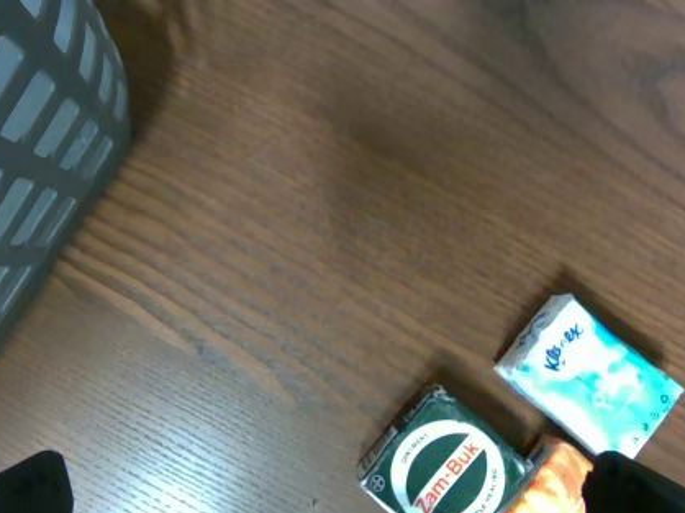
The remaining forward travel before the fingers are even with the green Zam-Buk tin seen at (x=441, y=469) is 12.6 cm.
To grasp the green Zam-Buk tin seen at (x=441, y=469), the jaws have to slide right.
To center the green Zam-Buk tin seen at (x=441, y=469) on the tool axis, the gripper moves 5.8 cm right and 11.9 cm down.
